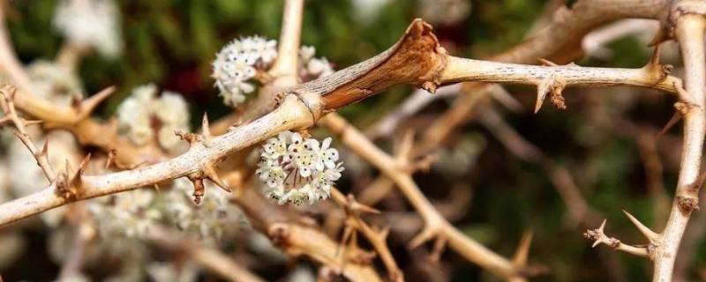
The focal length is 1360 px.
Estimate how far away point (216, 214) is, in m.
0.428
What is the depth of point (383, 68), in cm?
34.5
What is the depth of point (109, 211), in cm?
45.6
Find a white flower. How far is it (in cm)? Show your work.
Pixel: (298, 168)
Endpoints: (259, 164), (340, 174)
Size in pixels = sqrt((340 - 259)**2 + (174 - 164)**2) = 82 px
True size ~ 2.1 cm
Depth = focal length * true size / size in pixels = 1360 * 2.1 / 82 = 34.8 cm
